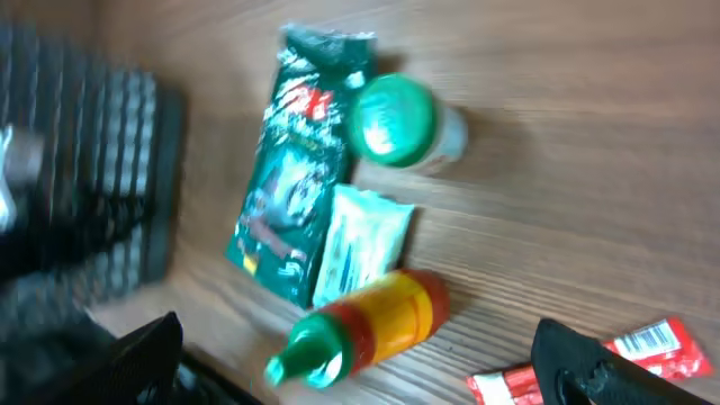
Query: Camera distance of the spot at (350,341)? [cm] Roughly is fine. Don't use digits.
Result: twenty-one centimetres
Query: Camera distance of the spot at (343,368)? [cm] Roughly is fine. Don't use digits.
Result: twenty centimetres
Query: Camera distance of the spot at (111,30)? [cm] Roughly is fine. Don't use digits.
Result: seventy-one centimetres
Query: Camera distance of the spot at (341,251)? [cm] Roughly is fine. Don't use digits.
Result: thirty-five centimetres
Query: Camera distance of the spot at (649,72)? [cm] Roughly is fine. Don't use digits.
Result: twenty-four centimetres
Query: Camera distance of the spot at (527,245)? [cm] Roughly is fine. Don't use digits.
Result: twenty-eight centimetres
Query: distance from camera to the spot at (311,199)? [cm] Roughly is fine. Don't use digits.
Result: thirty-nine centimetres
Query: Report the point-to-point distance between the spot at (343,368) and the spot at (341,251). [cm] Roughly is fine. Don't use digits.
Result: fifteen centimetres
